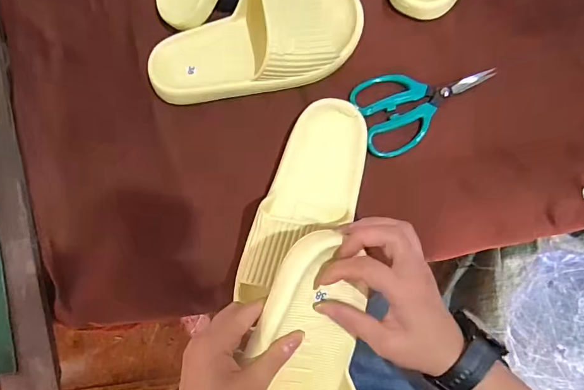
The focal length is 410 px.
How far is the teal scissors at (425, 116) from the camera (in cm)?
45.9
